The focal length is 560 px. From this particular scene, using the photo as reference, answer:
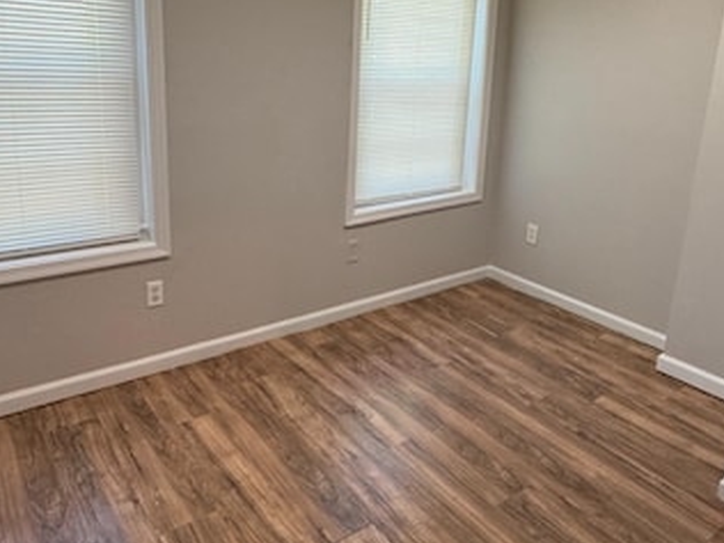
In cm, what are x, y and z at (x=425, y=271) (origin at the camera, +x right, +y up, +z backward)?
(42, 4, -375)

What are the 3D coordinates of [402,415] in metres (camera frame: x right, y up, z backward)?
(0.18, -0.60, -2.58)

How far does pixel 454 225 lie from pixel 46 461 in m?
2.58

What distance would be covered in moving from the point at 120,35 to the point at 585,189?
264 cm

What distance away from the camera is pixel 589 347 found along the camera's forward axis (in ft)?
10.5

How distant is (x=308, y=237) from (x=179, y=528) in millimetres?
1565

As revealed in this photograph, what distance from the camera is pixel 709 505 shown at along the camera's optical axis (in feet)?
6.95

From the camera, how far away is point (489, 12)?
11.1ft

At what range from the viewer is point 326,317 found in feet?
11.0

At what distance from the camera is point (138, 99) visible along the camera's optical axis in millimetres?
2412

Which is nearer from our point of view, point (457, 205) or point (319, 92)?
point (319, 92)

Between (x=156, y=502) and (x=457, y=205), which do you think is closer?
(x=156, y=502)

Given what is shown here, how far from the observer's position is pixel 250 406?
8.51 ft

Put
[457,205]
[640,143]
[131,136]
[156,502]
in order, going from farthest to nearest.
[457,205] → [640,143] → [131,136] → [156,502]

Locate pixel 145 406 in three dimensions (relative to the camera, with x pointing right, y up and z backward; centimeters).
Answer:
(-94, -56, -257)

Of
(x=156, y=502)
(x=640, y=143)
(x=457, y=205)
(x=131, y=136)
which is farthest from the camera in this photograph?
(x=457, y=205)

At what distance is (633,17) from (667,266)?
1.37 m

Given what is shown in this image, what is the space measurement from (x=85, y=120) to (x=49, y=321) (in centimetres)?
87

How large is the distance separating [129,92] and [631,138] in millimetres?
2598

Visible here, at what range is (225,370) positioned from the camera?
9.41ft

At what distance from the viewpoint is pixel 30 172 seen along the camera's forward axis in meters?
2.29

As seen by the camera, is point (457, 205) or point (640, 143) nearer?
point (640, 143)

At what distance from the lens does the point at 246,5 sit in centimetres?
248
